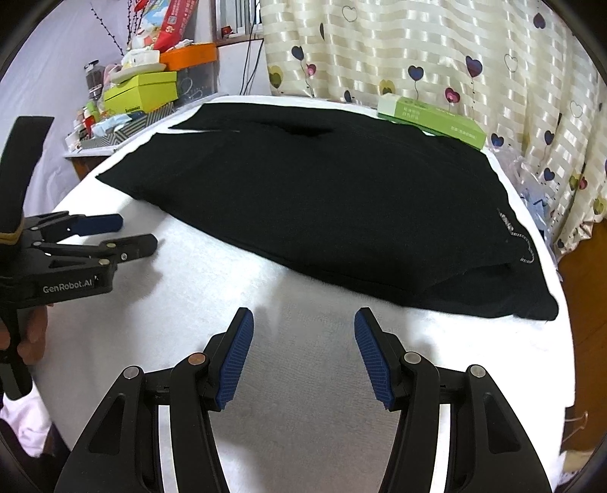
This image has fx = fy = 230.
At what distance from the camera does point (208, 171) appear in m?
Seen from the camera, point (208, 171) lies at a depth of 0.231 m.
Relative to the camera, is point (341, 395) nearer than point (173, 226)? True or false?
true
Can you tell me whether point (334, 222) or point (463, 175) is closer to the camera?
Between point (334, 222) and point (463, 175), the one more in the foreground is point (334, 222).
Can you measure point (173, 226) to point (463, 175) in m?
Going straight from point (173, 226) to point (463, 175) covers 0.327 m.
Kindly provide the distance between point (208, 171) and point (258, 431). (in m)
A straight line from point (208, 171) to point (258, 431) would be 0.241 m long.
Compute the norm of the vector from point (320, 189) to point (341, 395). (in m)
distance from point (320, 189) to point (341, 395) is roughly 0.163 m
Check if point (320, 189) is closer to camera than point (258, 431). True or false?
false
